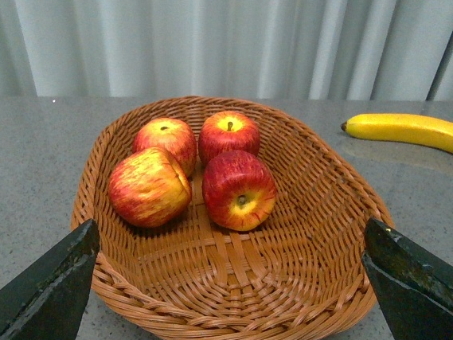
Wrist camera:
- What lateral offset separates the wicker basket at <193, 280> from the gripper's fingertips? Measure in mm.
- 12 millimeters left
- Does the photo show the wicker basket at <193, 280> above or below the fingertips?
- Below
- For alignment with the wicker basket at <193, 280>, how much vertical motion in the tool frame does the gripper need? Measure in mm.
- 135 millimeters down
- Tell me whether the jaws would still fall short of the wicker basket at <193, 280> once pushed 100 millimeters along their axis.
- Nope
